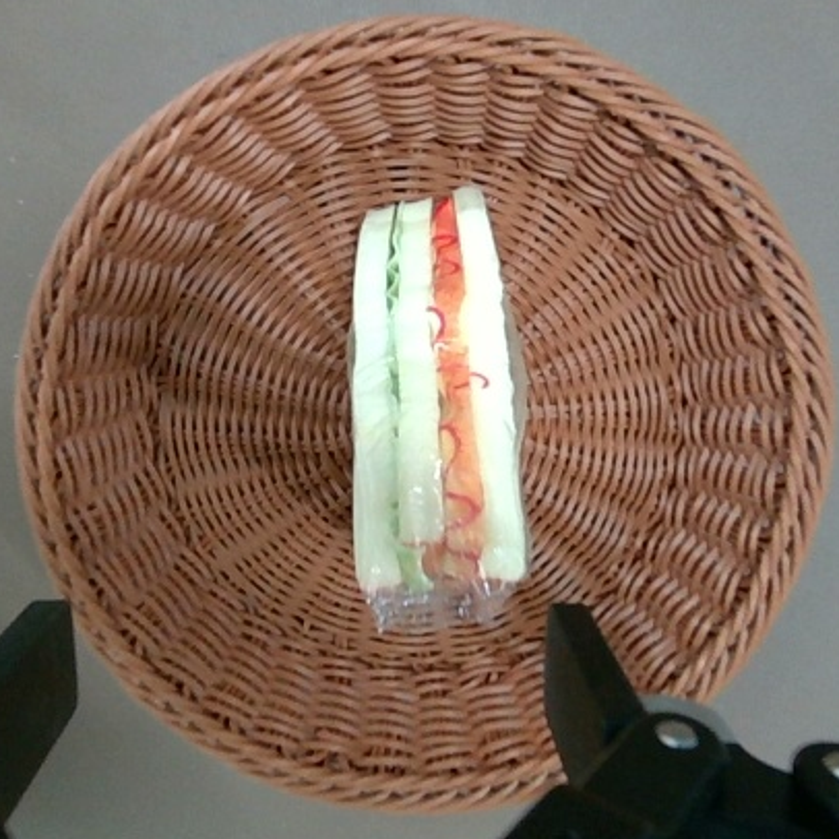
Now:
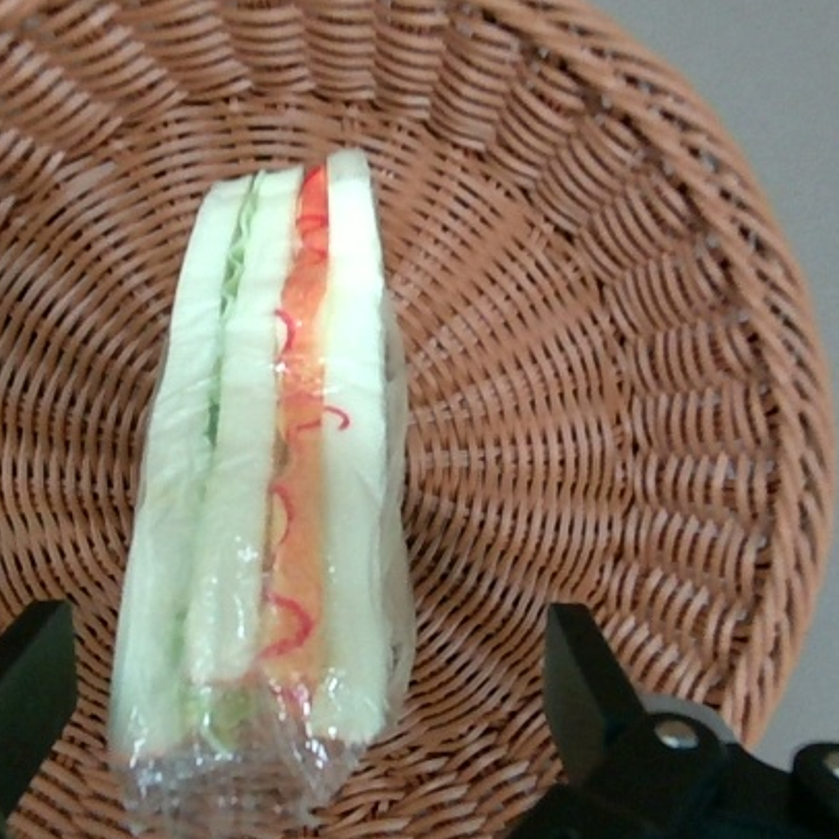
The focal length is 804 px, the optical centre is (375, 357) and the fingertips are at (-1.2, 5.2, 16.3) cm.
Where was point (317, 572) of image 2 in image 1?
[479, 478]
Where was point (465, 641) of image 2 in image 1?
[556, 550]
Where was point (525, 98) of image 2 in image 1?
[599, 144]
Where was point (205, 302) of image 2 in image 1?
[376, 302]
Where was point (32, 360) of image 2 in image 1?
[229, 345]
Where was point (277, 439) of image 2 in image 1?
[441, 395]
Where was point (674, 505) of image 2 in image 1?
[714, 444]
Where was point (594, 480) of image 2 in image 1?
[652, 427]
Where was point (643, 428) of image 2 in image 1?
[690, 387]
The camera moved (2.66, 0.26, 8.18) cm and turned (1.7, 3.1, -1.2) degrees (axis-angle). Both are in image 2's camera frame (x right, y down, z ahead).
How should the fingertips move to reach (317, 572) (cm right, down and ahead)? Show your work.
Same point in image 1: (479, 478)
Lens distortion: small
Corrected for the turn = (479, 478) rotated by (-1.7, -3.1, 1.2) degrees = (433, 503)
Shift in x = 433 − 317 = 116 px
Pixels from centre = 433 − 375 = 58 px
Depth = (focal length × move right − pixels from centre × move ahead) / shift = (804 × 2.66 − 58 × 8.18) / 116 = (2138.64 − 474.44) / 116 = 1664.2 / 116 = 14.3 cm
Right of the camera = (x − centre x) × depth / focal length = (317 − 375) × 14.3 / 804 = -1.0 cm
Down from the camera = (y − centre y) × depth / focal length = (572 − 357) × 14.3 / 804 = 3.8 cm
Offset = (right, down, depth) − fingertips = (-1.0, 3.8, 14.3) − (-1.2, 5.2, 16.3) = (0.2, -1.4, -2.0) cm
Between the fingers? maybe
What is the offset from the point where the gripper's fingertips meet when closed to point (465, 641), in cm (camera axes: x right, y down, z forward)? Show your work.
Same point in image 1: (556, 550)
Lens distortion: small
Corrected for the turn = (556, 550) rotated by (-1.7, -3.1, 1.2) degrees = (508, 577)
Shift in y = 577 − 641 = -64 px
Pixels from centre = 577 − 357 = 220 px
Depth = (focal length × move down − pixels from centre × move ahead) / shift = (804 × 0.26 − 220 × 8.18) / (-64) = (209.04 − 1799.6) / (-64) = -1590.56 / (-64) = 24.9 cm
Right of the camera = (x − centre x) × depth / focal length = (465 − 375) × 24.9 / 804 = 2.8 cm
Down from the camera = (y − centre y) × depth / focal length = (641 − 357) × 24.9 / 804 = 8.8 cm
Offset = (right, down, depth) − fingertips = (2.8, 8.8, 24.9) − (-1.2, 5.2, 16.3) = (4.0, 3.6, 8.6) cm
Between the fingers? no
